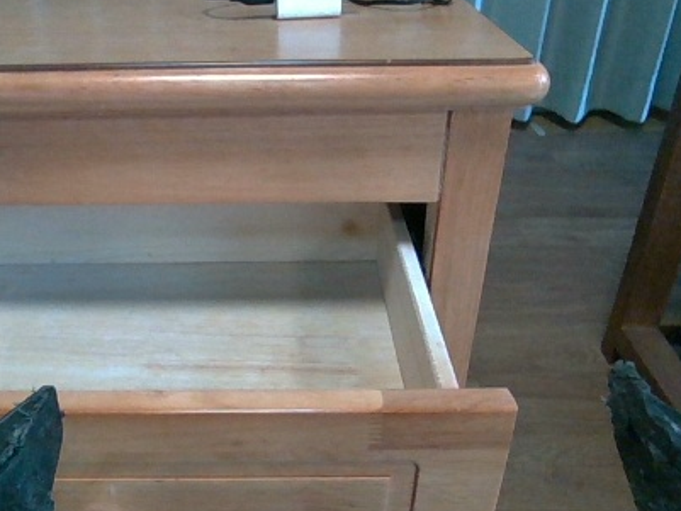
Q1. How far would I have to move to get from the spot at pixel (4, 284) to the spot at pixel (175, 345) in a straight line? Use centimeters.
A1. 16.5 centimeters

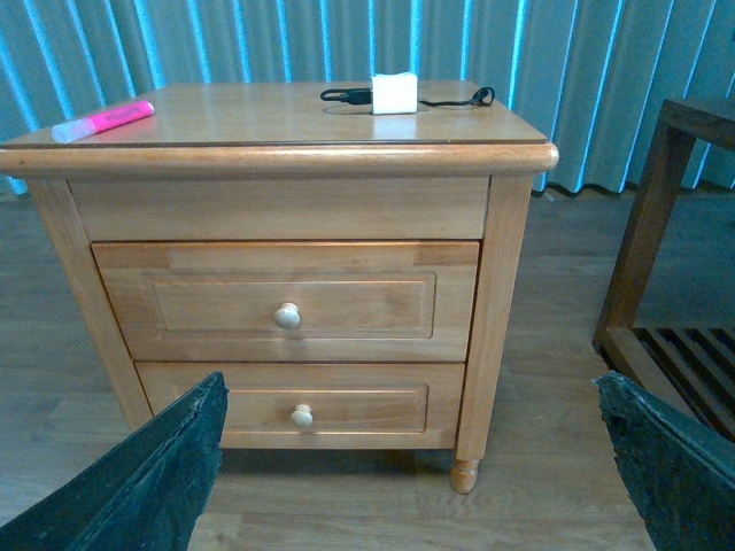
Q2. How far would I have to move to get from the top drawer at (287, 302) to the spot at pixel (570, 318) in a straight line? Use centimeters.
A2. 73.4 centimeters

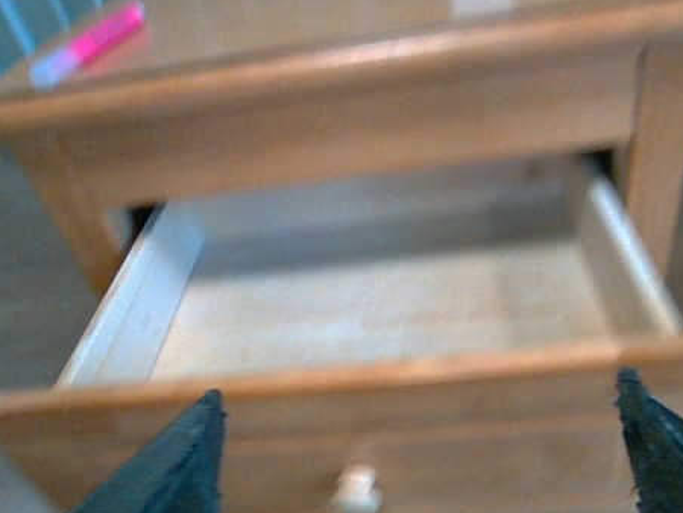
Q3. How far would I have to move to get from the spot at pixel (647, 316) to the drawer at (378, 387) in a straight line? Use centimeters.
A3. 16.2 centimeters

